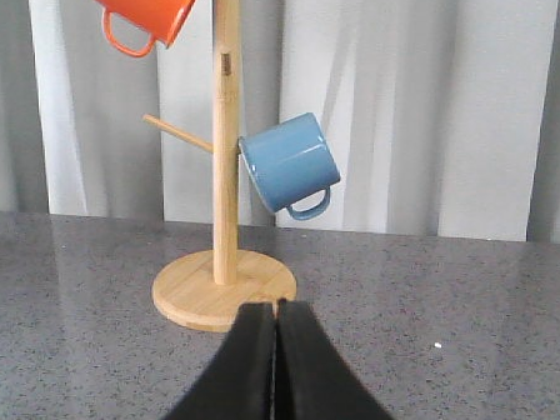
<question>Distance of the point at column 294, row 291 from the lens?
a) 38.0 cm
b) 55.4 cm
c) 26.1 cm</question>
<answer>b</answer>
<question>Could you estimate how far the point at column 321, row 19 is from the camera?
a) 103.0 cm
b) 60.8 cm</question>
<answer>b</answer>
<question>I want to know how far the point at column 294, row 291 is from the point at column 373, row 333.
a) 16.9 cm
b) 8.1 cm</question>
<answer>b</answer>
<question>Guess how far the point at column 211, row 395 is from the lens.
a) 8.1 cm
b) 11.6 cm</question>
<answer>a</answer>
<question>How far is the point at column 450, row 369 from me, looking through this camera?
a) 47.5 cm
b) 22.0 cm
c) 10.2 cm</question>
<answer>a</answer>
